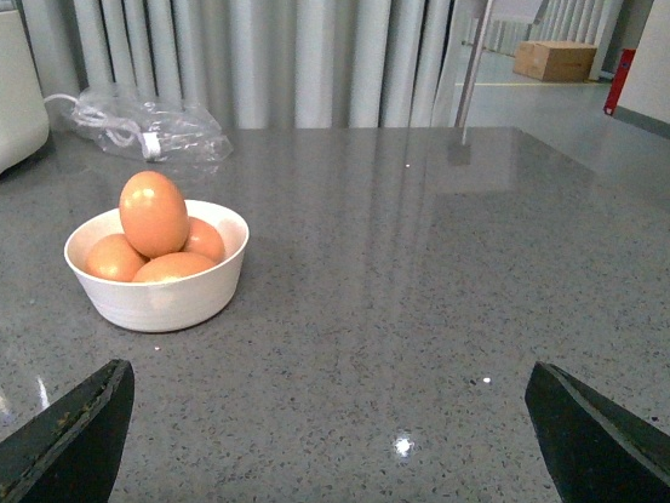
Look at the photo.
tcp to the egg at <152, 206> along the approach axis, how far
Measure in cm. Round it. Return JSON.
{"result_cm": 20}
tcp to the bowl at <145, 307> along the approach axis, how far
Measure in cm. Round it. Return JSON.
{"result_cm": 16}
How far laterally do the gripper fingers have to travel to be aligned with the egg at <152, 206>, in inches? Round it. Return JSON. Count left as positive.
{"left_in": 4}
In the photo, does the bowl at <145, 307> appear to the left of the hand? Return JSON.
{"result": true}
